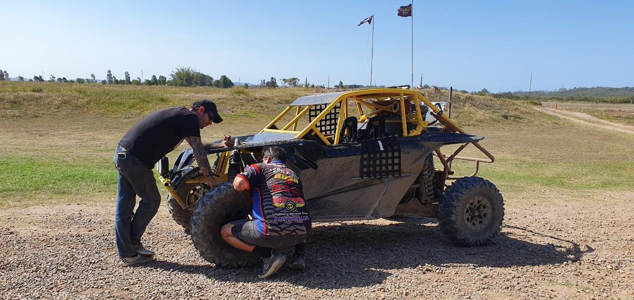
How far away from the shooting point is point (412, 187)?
20.8 feet

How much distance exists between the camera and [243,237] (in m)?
4.78

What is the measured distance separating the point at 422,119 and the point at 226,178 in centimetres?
250

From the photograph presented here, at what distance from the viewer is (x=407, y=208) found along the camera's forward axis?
631 cm

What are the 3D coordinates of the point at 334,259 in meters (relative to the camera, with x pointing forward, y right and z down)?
(5.45, 0.18, 1.16)

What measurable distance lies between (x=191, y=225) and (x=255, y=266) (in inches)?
29.9

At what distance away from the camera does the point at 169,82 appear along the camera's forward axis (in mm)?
76062

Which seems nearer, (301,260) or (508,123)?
(301,260)

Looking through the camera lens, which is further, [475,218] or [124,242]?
[475,218]

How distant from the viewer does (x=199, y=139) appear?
198 inches

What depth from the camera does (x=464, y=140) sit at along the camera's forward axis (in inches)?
240

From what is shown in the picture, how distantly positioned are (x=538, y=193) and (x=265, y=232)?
309 inches

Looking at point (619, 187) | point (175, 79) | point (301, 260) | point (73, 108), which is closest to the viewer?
point (301, 260)

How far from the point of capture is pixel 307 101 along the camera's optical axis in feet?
21.9

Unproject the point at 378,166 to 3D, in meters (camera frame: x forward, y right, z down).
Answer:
(5.78, 0.70, 0.19)

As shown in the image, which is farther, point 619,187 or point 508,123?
point 508,123

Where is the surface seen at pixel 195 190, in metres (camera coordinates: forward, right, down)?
(6.02, -1.43, 0.48)

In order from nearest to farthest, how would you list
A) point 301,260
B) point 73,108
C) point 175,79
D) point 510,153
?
1. point 301,260
2. point 510,153
3. point 73,108
4. point 175,79

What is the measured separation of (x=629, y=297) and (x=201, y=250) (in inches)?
152

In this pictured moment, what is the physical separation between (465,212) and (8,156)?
1269 centimetres

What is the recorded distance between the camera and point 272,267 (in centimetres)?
469

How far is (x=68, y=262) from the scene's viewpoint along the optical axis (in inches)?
203

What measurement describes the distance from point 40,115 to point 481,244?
25613mm
